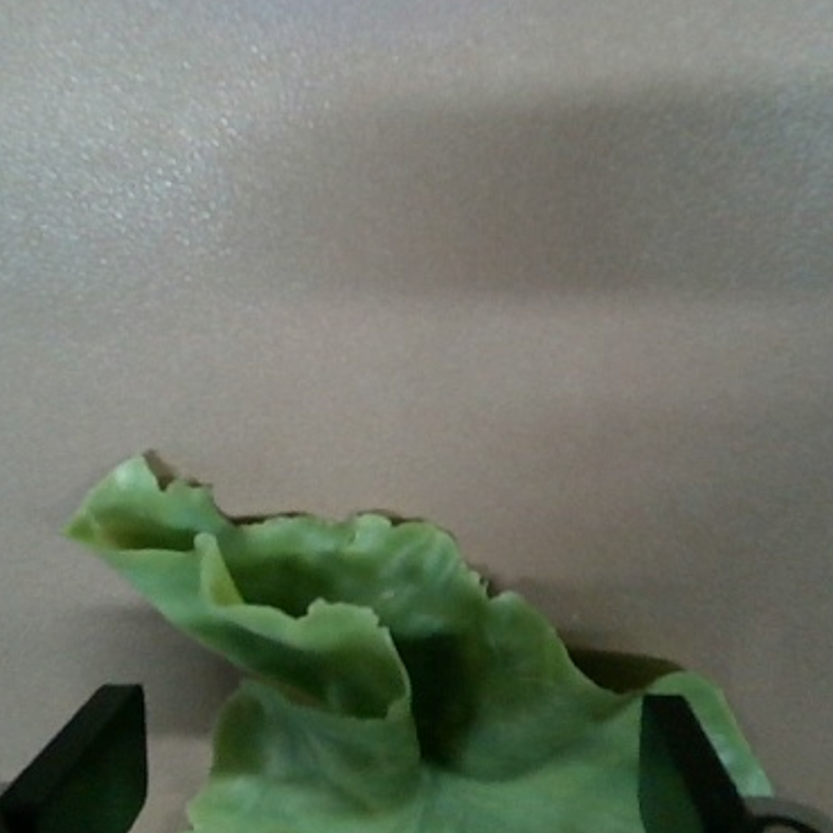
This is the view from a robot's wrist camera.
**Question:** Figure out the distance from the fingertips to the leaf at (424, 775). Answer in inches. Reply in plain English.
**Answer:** Measured from the fingertips, the leaf at (424, 775) is 0.3 inches away.

